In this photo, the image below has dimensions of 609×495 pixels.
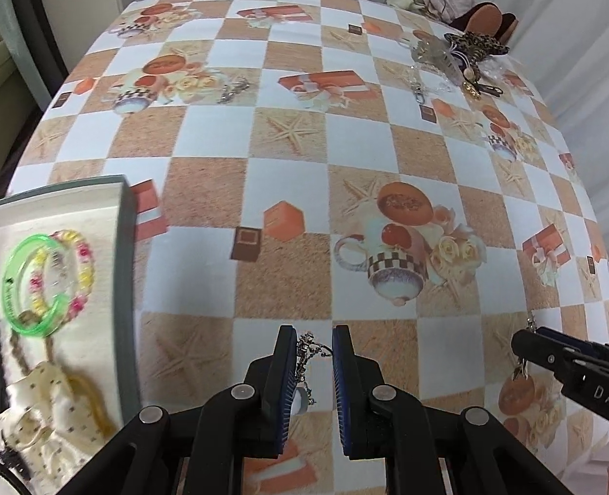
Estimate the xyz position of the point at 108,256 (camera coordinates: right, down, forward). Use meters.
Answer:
(-0.145, 0.006, 0.189)

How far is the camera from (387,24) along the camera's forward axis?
364 mm

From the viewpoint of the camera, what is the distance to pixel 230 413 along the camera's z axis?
6.9 cm

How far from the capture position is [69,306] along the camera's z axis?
160 millimetres

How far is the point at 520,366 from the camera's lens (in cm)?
20.8

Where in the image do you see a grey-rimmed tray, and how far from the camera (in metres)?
[129,275], 0.183 metres

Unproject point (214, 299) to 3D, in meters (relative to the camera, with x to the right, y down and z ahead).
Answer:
(-0.061, 0.035, 0.195)

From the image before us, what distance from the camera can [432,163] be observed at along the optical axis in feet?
0.885

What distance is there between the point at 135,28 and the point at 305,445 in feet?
1.720

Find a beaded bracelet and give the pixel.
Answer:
(85, 266)

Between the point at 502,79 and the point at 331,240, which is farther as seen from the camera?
the point at 502,79

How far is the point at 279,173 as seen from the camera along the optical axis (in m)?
0.237

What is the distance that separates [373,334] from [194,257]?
0.453 ft

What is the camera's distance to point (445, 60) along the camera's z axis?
1.068 feet

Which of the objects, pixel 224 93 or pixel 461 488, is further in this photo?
pixel 224 93

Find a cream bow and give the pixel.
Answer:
(49,407)

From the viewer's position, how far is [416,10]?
0.651 meters

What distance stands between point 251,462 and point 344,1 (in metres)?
0.595

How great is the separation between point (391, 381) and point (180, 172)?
0.228m

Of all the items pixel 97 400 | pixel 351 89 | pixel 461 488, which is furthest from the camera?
pixel 351 89

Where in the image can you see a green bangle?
(15, 285)
